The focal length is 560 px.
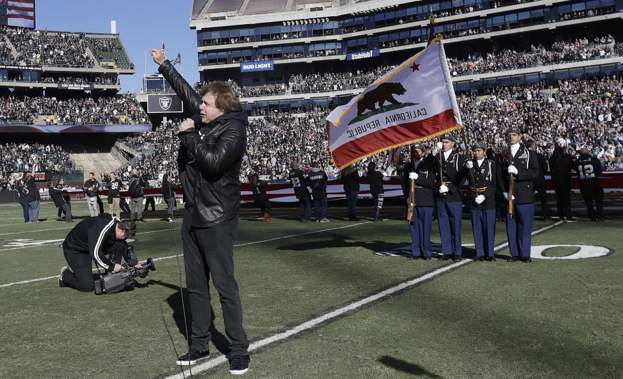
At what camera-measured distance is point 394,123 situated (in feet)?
30.7

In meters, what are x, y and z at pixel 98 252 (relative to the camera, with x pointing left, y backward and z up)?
(2.88, -7.66, -0.85)

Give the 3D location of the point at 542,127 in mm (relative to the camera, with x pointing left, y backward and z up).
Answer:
(-15683, -38281, 4223)

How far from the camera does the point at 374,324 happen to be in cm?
561

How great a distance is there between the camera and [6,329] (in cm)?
591

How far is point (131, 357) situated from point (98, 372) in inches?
15.1

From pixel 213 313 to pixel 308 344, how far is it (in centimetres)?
169

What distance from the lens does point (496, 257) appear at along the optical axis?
30.9 feet

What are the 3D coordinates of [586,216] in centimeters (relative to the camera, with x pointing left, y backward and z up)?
(-763, -1567, -74)

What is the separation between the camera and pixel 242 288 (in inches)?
299

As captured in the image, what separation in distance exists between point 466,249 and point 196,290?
700cm

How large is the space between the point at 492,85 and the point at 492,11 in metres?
9.92

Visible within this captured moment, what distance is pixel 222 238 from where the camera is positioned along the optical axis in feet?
14.8

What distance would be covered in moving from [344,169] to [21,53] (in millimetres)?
61343

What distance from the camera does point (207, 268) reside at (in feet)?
15.6

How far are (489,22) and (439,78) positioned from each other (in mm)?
56551

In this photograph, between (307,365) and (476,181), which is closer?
(307,365)

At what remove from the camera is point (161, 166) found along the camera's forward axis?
52438 millimetres

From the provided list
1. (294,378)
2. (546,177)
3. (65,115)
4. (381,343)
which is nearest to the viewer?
(294,378)

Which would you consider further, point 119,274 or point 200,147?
point 119,274

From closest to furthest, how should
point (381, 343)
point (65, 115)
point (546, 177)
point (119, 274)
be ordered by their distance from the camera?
1. point (381, 343)
2. point (119, 274)
3. point (546, 177)
4. point (65, 115)

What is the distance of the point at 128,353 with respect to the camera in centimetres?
496

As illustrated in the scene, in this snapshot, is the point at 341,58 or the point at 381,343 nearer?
the point at 381,343
